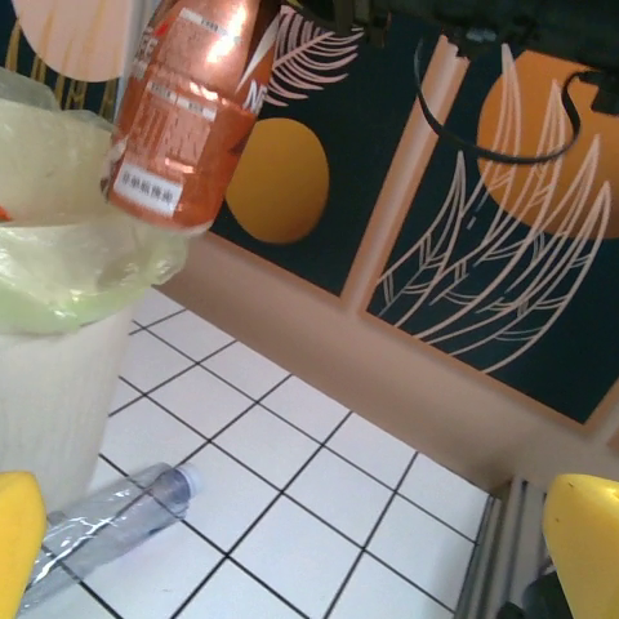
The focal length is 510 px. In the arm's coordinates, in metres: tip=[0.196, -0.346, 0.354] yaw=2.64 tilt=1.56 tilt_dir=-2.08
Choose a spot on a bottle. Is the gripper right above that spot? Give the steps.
Bottle: pixel (106, 525)
Where the gripper would land: below the image
Gap right in the image ~ -0.069 m
Gap up in the image ~ 0.246 m
Image right, in the arm's axes = (cos(yaw), sin(yaw)) = (cos(2.64), sin(2.64)) = (-0.877, 0.481)
Image up, in the arm's axes = (-sin(yaw), cos(yaw)) = (-0.481, -0.877)
Move = gap right * image right + gap up * image up = -0.069 * (-0.877, 0.481) + 0.246 * (-0.481, -0.877) = (-0.058, -0.249) m
Goal = tip + move = (0.196, -0.346) + (-0.058, -0.249) = (0.138, -0.595) m
Length of the move = sqrt((-0.058)**2 + (-0.249)**2) = 0.256 m
Lined up (within 0.02 m)? 0.256 >= 0.02, so no
